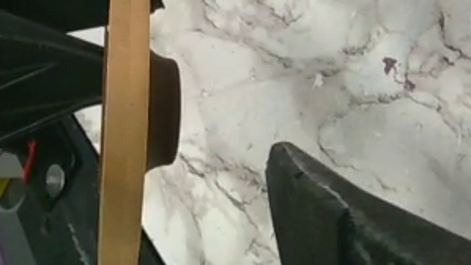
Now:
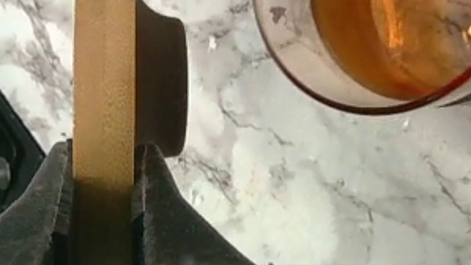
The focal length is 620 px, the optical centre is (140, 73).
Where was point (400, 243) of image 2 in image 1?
out of view
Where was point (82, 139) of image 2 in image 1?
moved
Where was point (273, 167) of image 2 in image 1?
hidden
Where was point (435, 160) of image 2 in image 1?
out of view
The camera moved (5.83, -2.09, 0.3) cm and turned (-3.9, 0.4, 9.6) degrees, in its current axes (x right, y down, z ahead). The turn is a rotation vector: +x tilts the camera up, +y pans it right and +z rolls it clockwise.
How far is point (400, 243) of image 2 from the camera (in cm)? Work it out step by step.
Match in image 1: out of view, so can't triangulate
Depth by eye ~ 27.4 cm
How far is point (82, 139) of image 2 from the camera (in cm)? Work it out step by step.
Match in image 1: it moved, so can't triangulate
Depth by eye ~ 11.6 cm
